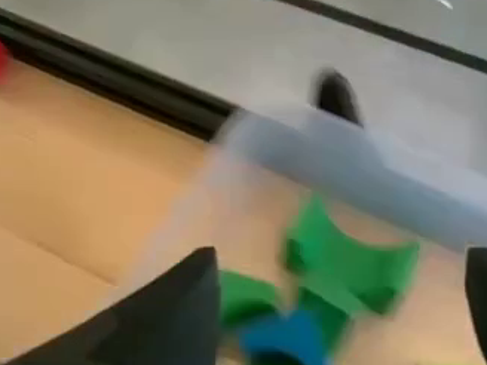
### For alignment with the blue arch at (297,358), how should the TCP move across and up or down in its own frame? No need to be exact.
left 1 centimetre, down 8 centimetres

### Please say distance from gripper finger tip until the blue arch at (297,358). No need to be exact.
10 centimetres

